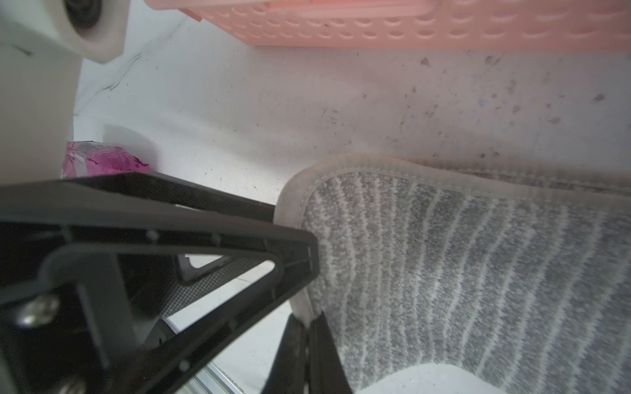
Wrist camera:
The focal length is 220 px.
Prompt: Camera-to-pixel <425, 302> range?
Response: ~136 mm

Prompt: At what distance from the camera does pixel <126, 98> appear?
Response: ~302 mm

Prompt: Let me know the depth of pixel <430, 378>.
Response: ~152 mm

